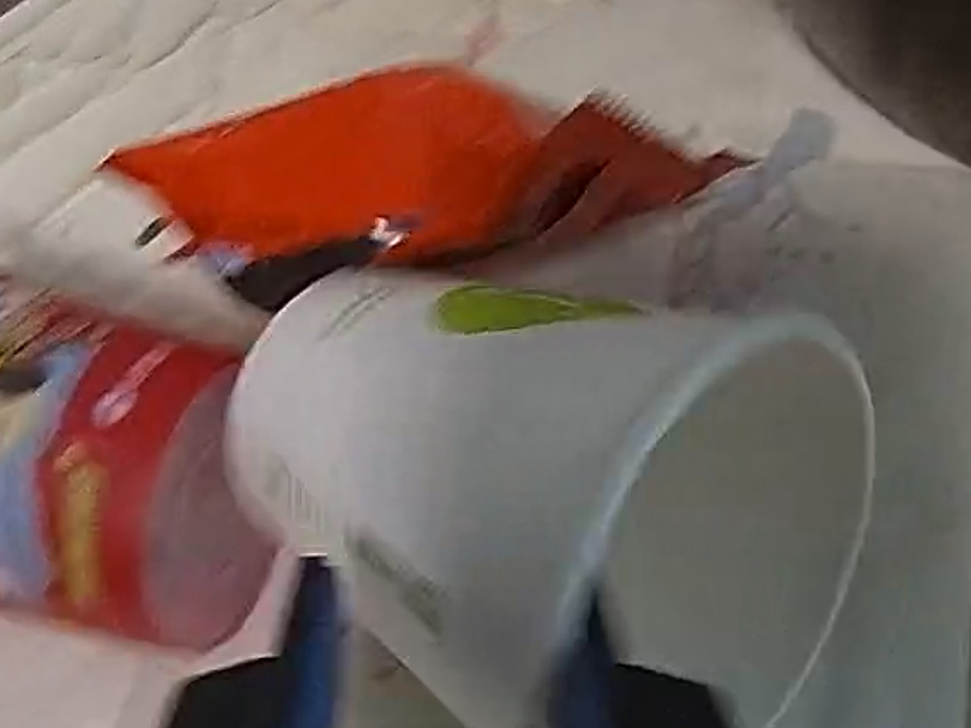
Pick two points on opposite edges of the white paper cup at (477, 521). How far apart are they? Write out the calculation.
True size ~ 9.5 cm
Opposite edges: (244, 497), (855, 560)
Size in pixels = sqrt((855 - 244)**2 + (560 - 497)**2) = 614 px
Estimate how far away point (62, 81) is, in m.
0.279
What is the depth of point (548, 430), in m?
0.120
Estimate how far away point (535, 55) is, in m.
0.268
